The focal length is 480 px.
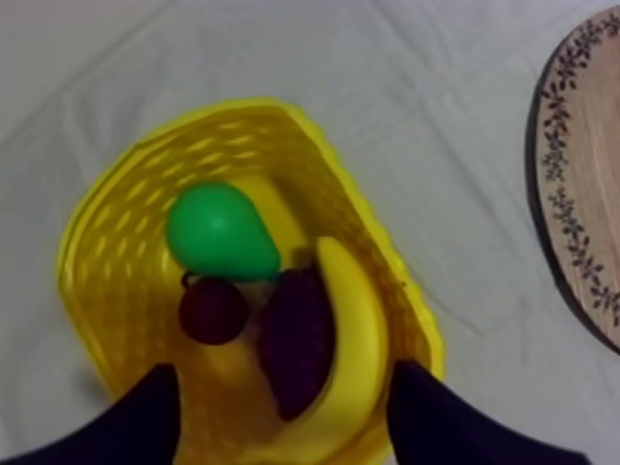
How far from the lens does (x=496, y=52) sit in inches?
13.89

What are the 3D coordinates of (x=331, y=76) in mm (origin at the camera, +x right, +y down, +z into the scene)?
(18, -127, 375)

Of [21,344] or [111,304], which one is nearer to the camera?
[111,304]

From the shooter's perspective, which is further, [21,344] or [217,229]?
[21,344]

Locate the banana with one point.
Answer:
(350, 329)

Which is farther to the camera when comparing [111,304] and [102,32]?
[102,32]

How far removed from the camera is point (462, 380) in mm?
347

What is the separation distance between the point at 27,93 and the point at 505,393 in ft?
1.641

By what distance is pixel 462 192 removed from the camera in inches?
13.93

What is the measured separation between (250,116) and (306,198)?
3.02 inches

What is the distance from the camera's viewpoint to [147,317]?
1.088 feet

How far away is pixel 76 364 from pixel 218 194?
235mm

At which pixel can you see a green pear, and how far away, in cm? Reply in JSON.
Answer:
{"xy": [219, 233], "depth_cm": 30.5}

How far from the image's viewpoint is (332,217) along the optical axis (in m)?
0.314

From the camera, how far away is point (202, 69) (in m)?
0.394

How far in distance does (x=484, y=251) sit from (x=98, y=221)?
27.8cm

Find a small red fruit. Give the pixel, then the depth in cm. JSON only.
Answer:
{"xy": [213, 309], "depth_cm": 33.5}

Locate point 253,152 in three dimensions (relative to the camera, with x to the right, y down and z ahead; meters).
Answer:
(-0.038, -0.054, 0.323)

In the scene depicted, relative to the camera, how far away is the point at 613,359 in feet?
1.064

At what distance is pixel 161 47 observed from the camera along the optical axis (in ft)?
1.320
